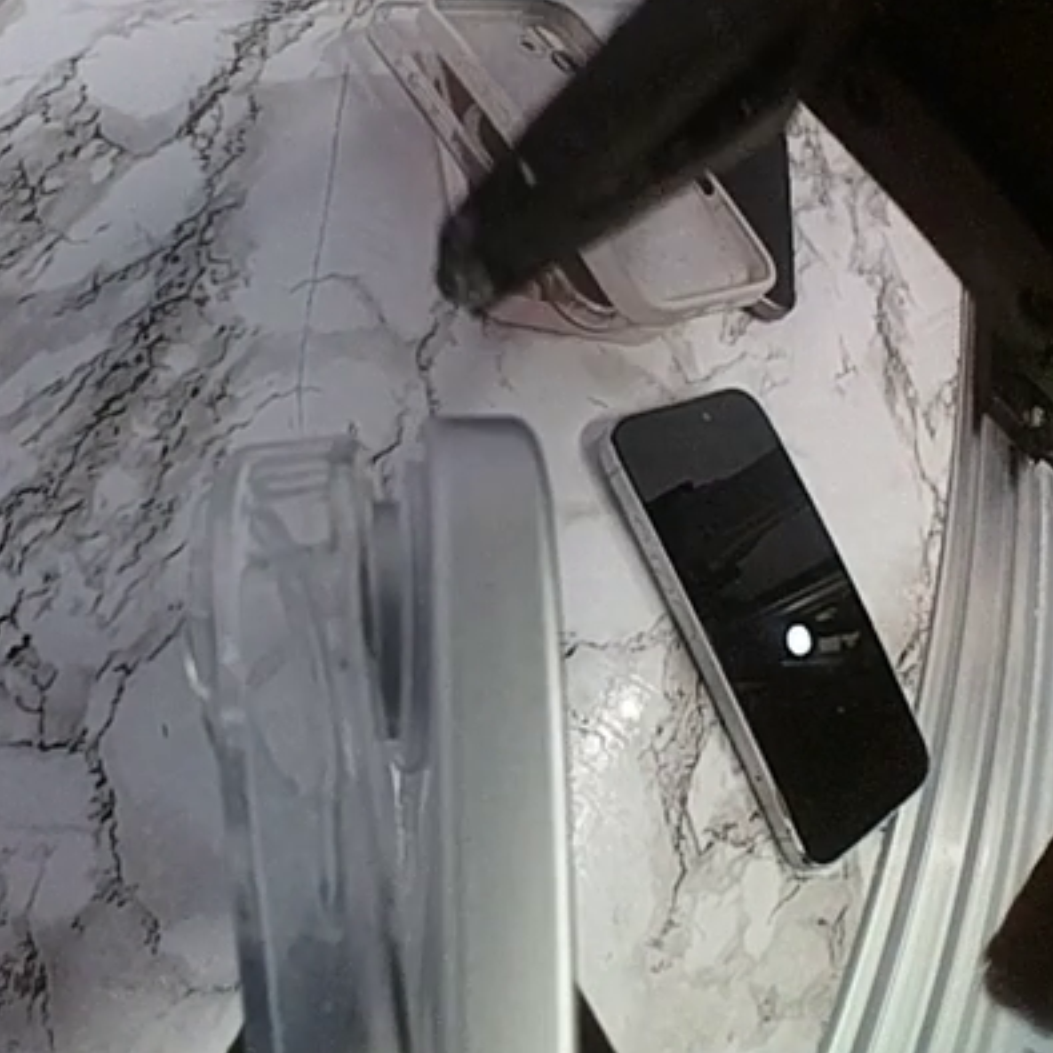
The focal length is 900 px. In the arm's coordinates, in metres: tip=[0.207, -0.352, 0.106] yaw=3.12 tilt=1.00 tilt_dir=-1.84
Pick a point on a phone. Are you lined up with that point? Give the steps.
Phone: pixel (705, 483)
Spot straight below the gripper: (255, 936)
Gap right in the image ≈ 0.125 m
Gap up in the image ≈ 0.126 m
Image right, in the arm's axes = (cos(yaw), sin(yaw)) = (cos(3.12), sin(3.12)) = (-1.000, 0.022)
Image up, in the arm's axes = (-sin(yaw), cos(yaw)) = (-0.022, -1.000)
Move = gap right × image right + gap up × image up = 0.125 × (-1.000, 0.022) + 0.126 × (-0.022, -1.000) = (-0.128, -0.123) m
Goal = tip + move = (0.207, -0.352) + (-0.128, -0.123) = (0.079, -0.475) m
Distance to move = √((-0.128)² + (-0.123)²) = 0.178 m
Lined up (within 0.02 m)? 0.178 ≥ 0.02, so no
